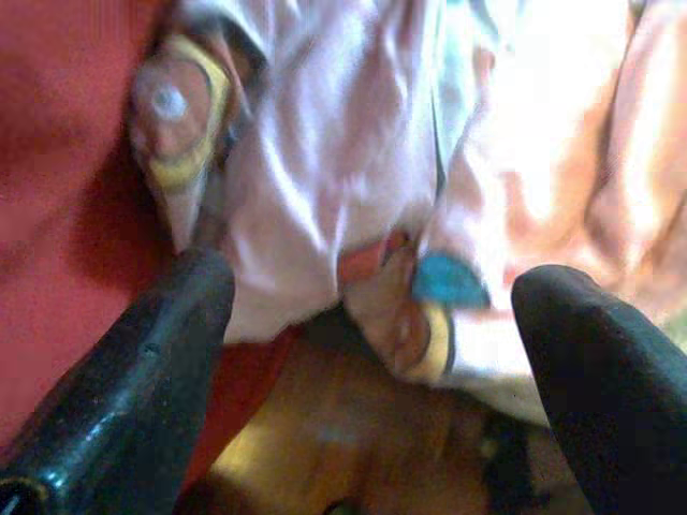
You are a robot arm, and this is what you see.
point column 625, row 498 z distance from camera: 0.06 m
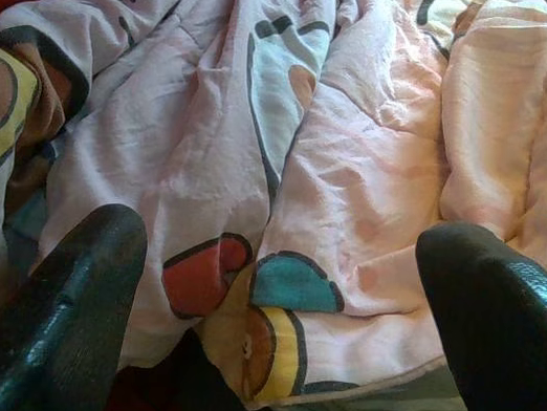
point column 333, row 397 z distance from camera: 0.19 m
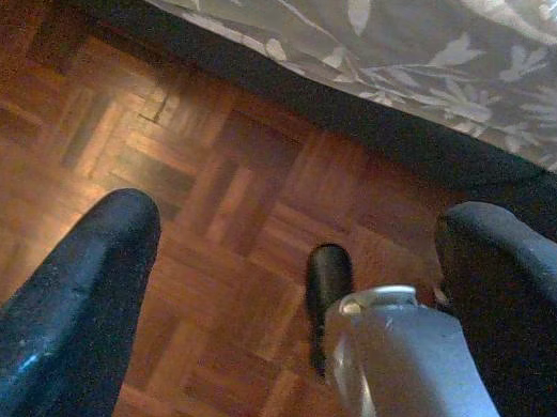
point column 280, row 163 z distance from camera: 0.68 m
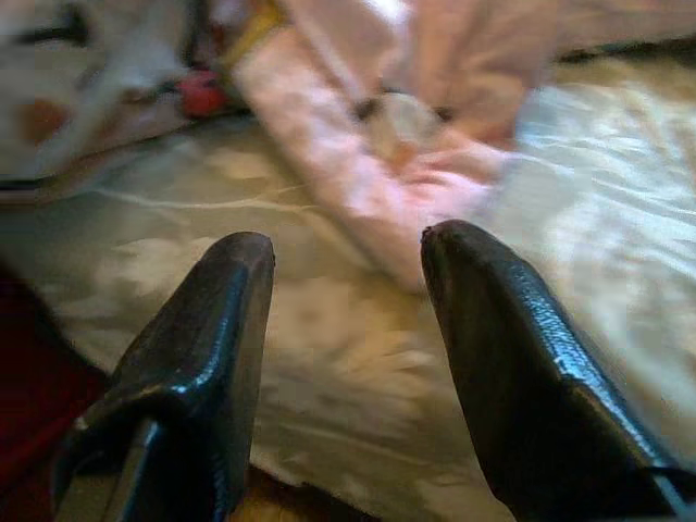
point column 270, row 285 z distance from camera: 0.10 m
